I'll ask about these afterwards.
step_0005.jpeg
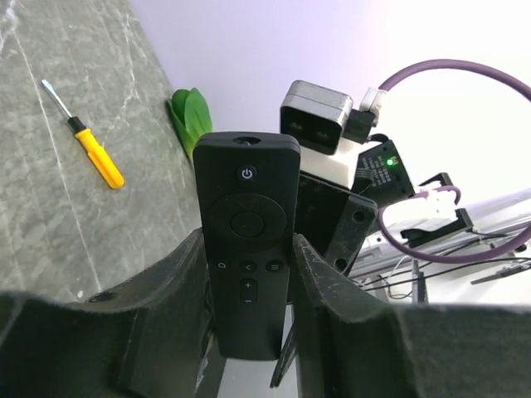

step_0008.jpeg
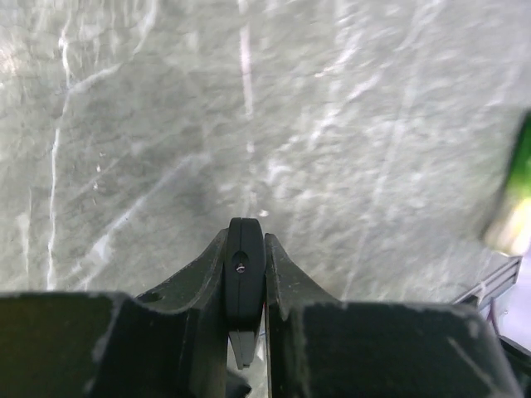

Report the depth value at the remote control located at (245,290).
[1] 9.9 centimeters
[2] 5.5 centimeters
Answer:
1
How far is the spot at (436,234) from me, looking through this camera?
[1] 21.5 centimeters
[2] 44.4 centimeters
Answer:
2
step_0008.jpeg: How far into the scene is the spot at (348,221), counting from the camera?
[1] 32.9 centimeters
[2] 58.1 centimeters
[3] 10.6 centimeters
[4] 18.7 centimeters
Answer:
1
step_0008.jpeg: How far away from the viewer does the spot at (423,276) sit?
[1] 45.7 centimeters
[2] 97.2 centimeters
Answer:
1
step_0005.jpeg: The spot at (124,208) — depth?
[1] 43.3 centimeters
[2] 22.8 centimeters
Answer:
1
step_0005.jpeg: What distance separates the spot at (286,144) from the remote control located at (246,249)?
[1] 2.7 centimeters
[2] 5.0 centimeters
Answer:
2
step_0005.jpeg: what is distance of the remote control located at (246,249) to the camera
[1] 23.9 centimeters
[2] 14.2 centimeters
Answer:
2
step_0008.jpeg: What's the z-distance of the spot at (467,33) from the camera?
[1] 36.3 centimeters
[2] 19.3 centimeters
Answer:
1
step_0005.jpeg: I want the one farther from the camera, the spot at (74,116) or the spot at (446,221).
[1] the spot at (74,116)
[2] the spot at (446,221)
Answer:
2
